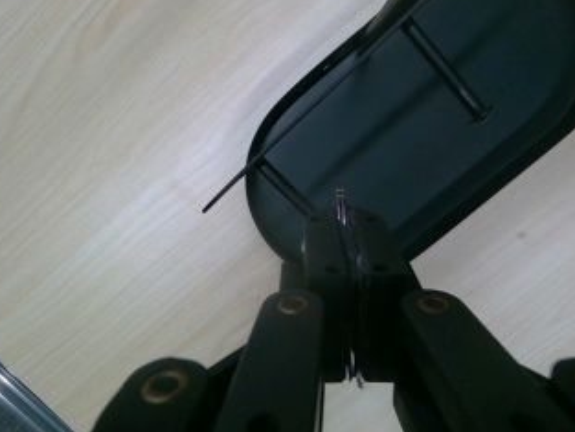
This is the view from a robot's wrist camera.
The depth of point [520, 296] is 323 millimeters.
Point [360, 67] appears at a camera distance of 300 millimeters.
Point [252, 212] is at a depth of 304 millimeters.
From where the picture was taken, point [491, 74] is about 296 millimeters away.
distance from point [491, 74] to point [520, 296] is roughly 182 millimeters
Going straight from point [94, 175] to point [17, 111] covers 76 millimeters.
